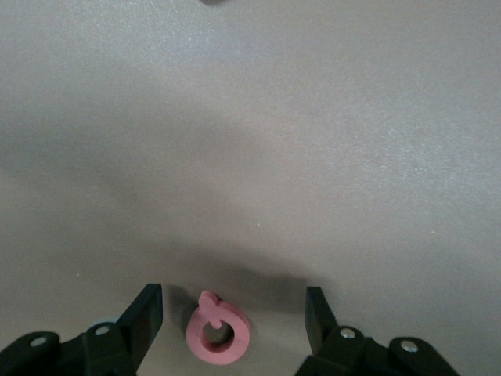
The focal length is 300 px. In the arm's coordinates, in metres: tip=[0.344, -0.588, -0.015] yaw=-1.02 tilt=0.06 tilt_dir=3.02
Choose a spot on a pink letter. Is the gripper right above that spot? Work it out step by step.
Pink letter: pixel (218, 338)
Spot straight below the gripper: (233, 306)
Offset right in the picture ≈ -0.008 m
Offset up in the picture ≈ -0.014 m
Picture right, in the arm's axes = (cos(yaw), sin(yaw)) = (cos(-1.02), sin(-1.02)) = (0.523, -0.852)
Picture up, in the arm's axes = (-sin(yaw), cos(yaw)) = (0.852, 0.523)
Move = offset right * picture right + offset up * picture up = -0.008 * (0.523, -0.852) + (-0.014) * (0.852, 0.523) = (-0.016, -0.001) m
Target = tip + move = (0.344, -0.588) + (-0.016, -0.001) = (0.328, -0.589) m
Distance to move = sqrt((-0.016)^2 + (-0.001)^2) = 0.016 m
Lined up (within 0.02 m)? 0.016 < 0.02, so yes
